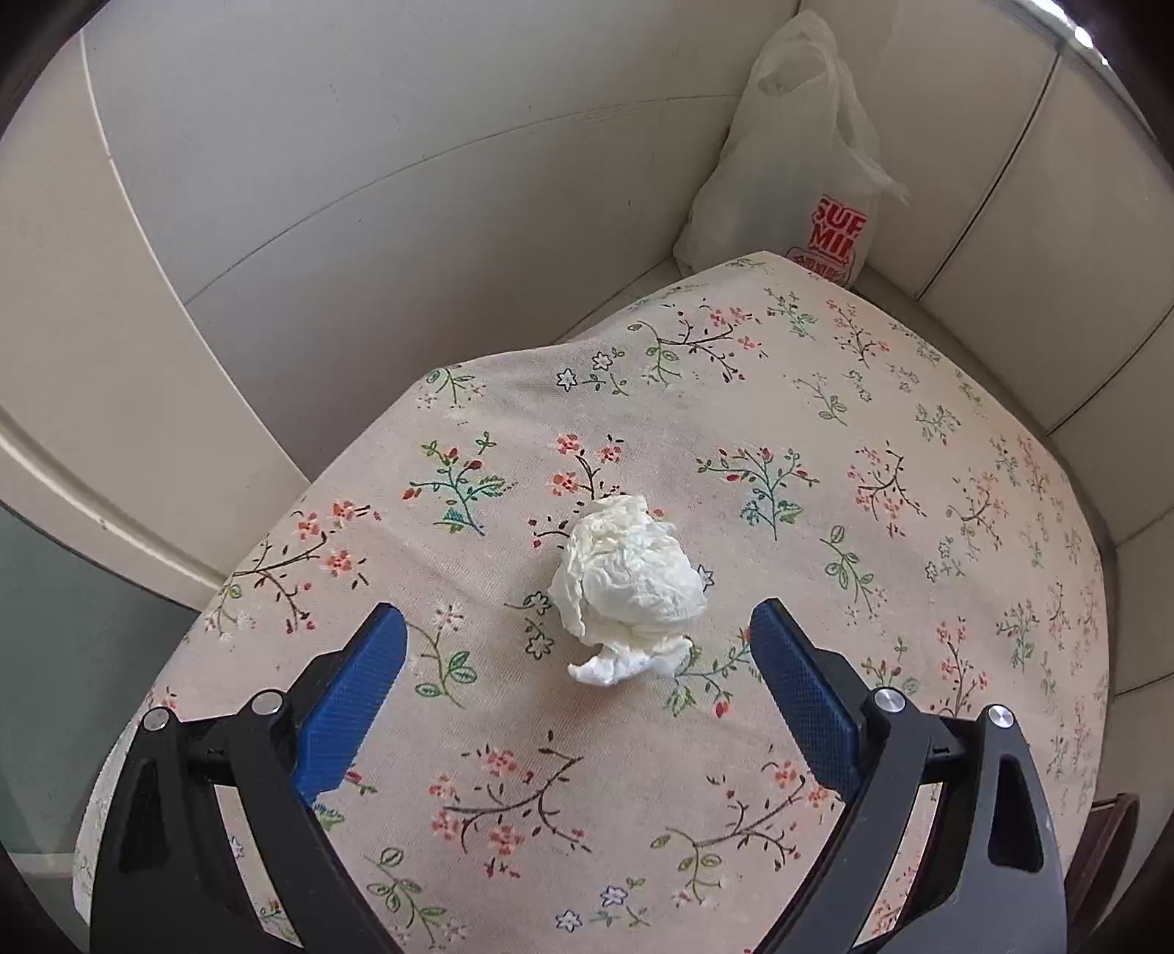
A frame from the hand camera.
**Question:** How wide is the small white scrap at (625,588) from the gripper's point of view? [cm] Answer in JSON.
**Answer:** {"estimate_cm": 4.6}

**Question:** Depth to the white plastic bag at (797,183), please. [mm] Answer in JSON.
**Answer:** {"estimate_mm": 442}

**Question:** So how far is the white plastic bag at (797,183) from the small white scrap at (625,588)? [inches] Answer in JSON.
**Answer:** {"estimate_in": 23.2}

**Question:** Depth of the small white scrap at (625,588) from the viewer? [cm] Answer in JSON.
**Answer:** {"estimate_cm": 13.5}

